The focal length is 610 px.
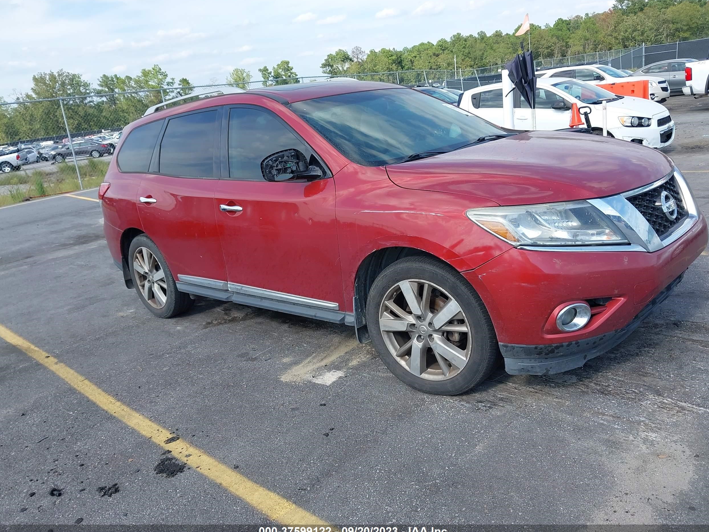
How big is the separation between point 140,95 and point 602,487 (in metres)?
22.0

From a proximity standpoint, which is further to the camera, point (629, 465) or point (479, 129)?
point (479, 129)

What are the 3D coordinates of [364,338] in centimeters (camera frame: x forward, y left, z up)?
(395, -7, -47)

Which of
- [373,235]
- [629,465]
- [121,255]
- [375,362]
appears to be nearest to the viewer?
[629,465]

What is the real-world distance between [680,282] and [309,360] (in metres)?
2.68

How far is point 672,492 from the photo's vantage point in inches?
99.9

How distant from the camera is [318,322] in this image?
5.07m

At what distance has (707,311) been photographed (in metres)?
4.22

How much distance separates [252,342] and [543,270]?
262 centimetres

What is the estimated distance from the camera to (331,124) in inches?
160

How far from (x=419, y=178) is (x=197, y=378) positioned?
2150 millimetres

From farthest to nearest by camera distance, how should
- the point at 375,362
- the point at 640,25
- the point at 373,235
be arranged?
the point at 640,25
the point at 375,362
the point at 373,235

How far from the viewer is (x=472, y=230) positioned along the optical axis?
312 centimetres

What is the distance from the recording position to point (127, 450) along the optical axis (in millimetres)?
3471

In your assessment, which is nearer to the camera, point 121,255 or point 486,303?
point 486,303

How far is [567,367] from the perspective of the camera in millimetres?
3177

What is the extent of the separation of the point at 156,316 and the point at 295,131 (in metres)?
2.64

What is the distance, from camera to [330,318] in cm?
405

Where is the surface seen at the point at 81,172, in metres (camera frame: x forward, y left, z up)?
(19.89, 8.89, 3.03)

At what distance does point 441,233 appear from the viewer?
3.21 m

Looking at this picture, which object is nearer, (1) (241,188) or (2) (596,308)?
(2) (596,308)

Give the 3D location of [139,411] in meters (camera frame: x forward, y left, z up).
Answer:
(3.93, 1.38, -0.93)

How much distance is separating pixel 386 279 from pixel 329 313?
0.66m
